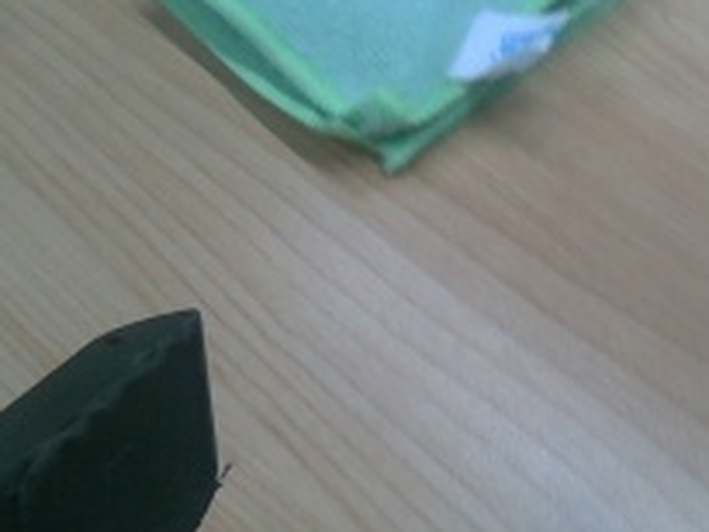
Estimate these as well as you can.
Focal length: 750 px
how far away is point 586,319 from the camera in this shot
Answer:
17.7 centimeters
Ranking point 112,139 and point 700,506 by distance from the camera, which comes out farther?
Answer:
point 112,139
How far does point 700,530 lie from the point of view of this shot?
Answer:
14.4 centimeters
Would you say point 268,133 or point 354,295 is farther from the camera?
Answer:
point 268,133
Give me the range from the camera to point 306,43.
Answer:
22.2 centimeters
How far is it from point 700,506 over to point 112,139?
Answer:
19.2 centimeters
